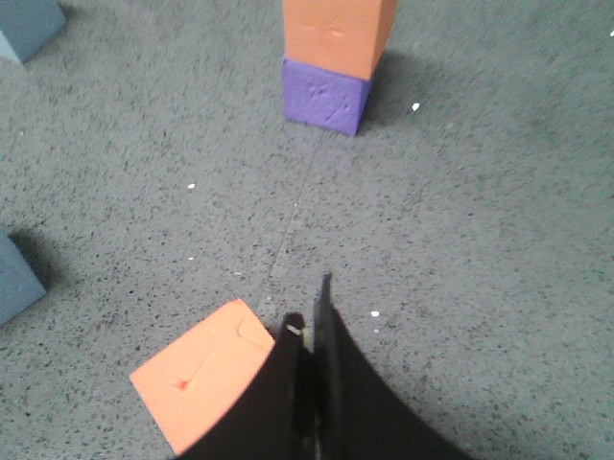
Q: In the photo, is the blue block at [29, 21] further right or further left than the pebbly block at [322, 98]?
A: left
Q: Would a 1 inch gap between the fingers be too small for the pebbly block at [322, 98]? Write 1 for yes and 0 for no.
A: 1
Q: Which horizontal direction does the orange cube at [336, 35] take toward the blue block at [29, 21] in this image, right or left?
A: left
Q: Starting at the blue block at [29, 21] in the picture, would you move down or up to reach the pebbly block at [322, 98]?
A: down
